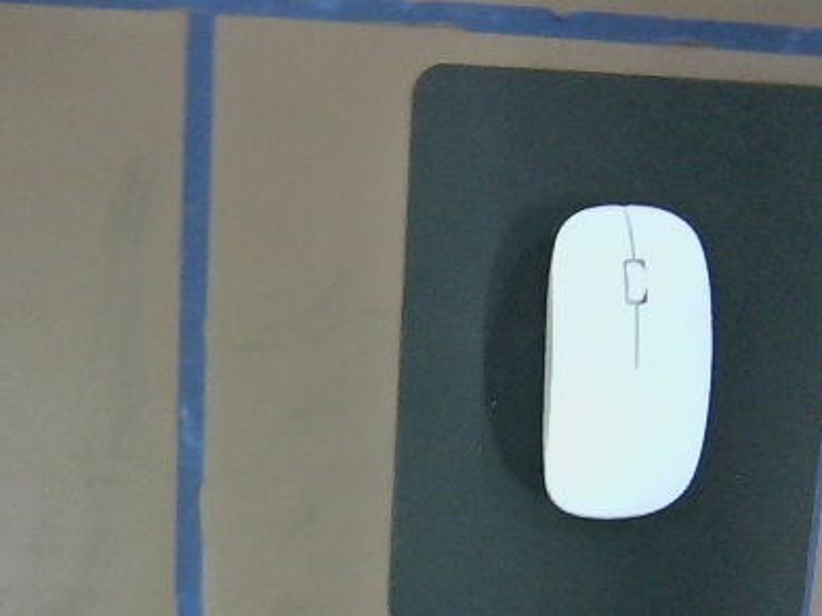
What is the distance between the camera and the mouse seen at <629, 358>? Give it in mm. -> I'd estimate 336 mm.
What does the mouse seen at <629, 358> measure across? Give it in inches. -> 2.4 in or so.
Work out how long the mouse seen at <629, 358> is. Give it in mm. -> close to 110 mm
